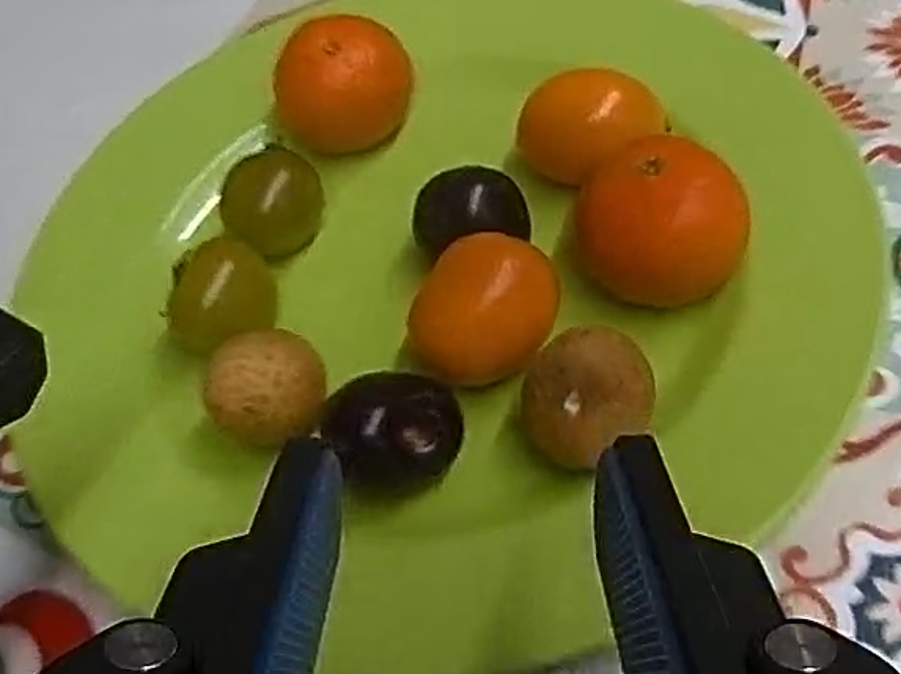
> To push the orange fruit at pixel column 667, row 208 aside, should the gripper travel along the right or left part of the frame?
Right
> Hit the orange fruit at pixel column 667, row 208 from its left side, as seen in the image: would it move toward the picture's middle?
No
